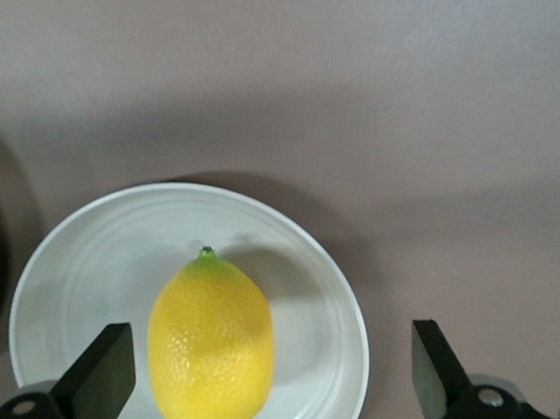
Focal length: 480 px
Q1. Which way is the lemon at (210, 342) from the gripper, left or right?
A1. left

Q2. Looking at the wrist feed, should the fingers be moved up or down to point at the lemon at (210, 342)?
A2. down

Q3. I need the distance from the fingertips to the plate at (97, 273). (Unit: centimeters) Digits only.
A3. 15.5

Q4. Compute the distance along the gripper's forward axis from the finger tips to the lemon at (210, 342). (Unit: centimeters) Digits only.
A4. 5.0

